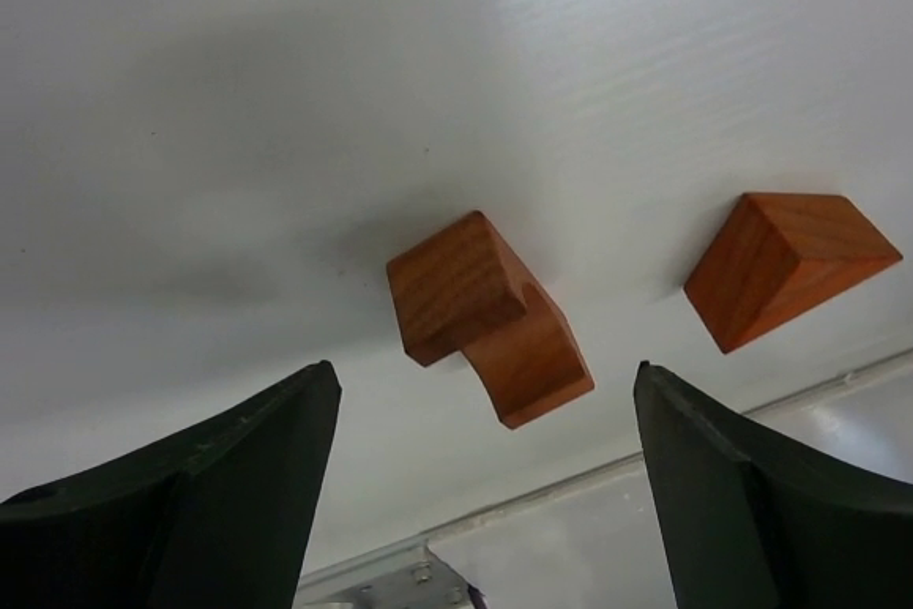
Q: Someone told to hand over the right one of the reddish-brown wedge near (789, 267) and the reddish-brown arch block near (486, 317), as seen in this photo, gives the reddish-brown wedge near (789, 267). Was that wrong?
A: No.
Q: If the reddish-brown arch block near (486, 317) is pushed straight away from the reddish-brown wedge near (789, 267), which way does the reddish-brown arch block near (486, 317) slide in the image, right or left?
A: Left.
